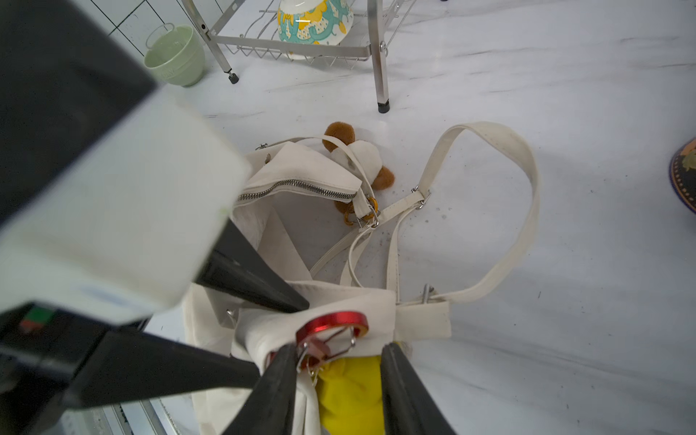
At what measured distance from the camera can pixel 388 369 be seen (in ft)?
0.271

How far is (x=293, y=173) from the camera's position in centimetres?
20.9

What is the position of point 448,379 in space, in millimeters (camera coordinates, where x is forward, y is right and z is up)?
(211, 96, -131)

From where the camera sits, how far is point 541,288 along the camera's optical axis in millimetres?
217

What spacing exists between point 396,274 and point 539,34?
1.151 ft

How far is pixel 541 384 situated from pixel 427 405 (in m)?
0.205

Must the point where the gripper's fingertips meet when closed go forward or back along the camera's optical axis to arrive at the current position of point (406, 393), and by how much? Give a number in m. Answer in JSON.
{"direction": "back", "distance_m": 0.027}

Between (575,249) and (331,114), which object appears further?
(331,114)

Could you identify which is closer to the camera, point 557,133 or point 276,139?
point 557,133

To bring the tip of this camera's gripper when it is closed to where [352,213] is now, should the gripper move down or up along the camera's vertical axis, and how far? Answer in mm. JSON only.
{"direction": "up", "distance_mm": 55}

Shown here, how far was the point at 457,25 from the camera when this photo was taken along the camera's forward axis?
36.4cm

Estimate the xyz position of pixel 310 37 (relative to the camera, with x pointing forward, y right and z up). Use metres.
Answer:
(0.327, -0.037, 0.225)

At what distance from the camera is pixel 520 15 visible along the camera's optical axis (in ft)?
1.111

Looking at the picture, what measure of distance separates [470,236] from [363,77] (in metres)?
0.272

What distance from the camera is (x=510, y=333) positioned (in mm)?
211

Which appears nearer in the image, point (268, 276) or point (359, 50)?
point (268, 276)

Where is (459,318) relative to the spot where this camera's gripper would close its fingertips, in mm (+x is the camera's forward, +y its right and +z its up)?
(130, 112, -36)

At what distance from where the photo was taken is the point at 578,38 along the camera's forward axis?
0.985ft

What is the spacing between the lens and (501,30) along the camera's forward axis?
0.337 m

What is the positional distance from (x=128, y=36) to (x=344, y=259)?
63.9cm

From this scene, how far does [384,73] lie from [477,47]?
0.157 meters

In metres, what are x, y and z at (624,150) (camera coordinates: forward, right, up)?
(0.241, 0.284, 0.062)

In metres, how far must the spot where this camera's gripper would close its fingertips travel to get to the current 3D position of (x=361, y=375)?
0.020

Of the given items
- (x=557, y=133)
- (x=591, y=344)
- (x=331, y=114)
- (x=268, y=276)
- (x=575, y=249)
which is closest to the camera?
(x=268, y=276)

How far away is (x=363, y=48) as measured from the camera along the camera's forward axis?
0.894ft

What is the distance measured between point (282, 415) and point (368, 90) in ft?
1.236

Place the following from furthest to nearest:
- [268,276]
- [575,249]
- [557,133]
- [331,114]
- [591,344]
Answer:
[331,114] > [557,133] > [575,249] > [591,344] > [268,276]
